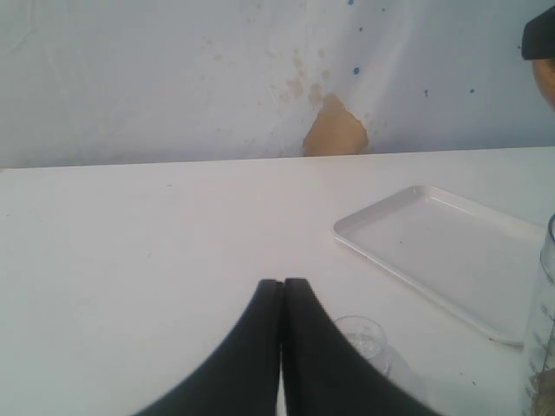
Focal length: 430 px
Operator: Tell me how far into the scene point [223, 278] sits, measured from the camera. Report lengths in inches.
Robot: roughly 17.2 inches
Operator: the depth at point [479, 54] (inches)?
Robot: roughly 26.0 inches
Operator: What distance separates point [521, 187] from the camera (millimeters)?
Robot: roughly 576 millimeters
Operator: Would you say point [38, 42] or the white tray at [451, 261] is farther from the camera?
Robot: point [38, 42]
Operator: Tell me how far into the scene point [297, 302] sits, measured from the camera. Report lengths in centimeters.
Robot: roughly 10.0 centimeters
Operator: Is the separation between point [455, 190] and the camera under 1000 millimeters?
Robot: yes
